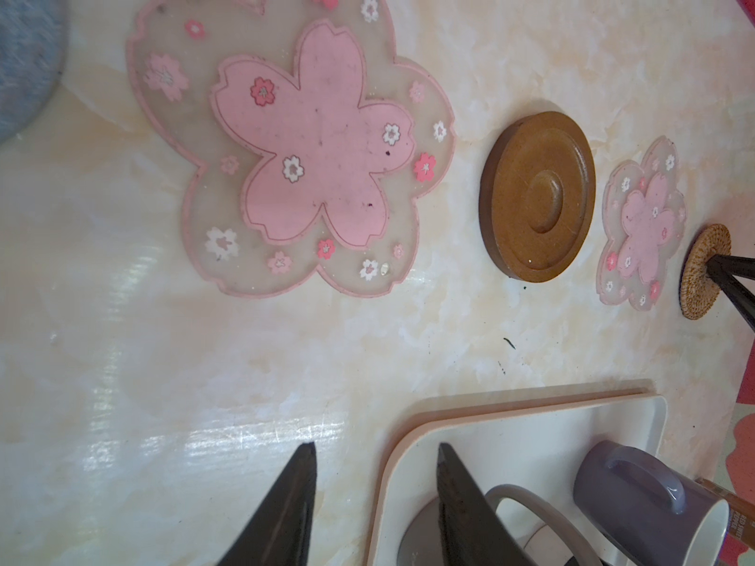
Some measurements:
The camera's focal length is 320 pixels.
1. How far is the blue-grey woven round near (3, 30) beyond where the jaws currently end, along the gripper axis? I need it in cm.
6.1
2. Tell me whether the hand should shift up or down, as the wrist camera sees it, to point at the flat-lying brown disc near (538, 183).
up
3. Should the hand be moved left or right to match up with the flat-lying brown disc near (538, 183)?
right
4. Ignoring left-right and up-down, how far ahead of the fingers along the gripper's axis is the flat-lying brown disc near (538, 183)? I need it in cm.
16.5
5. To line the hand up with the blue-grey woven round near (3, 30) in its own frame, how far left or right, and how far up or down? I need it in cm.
11.9 left and 10.9 up
